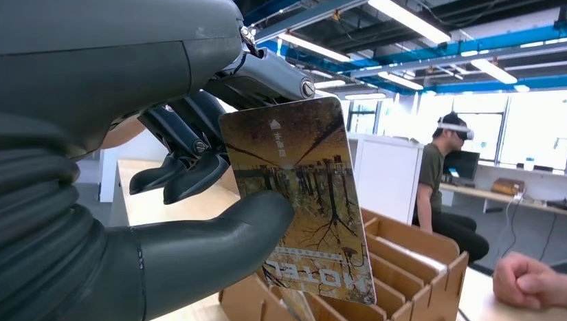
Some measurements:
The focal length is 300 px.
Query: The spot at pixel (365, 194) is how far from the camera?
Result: 63.9 centimeters.
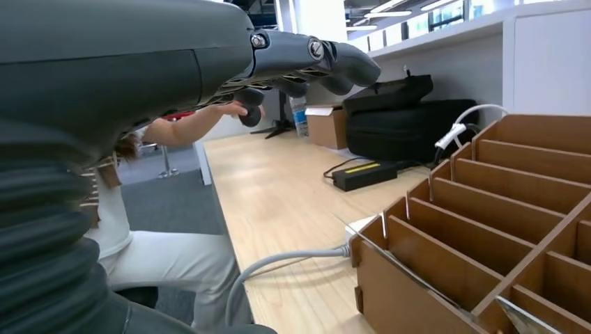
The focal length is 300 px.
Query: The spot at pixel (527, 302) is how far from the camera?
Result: 13.3 centimeters.
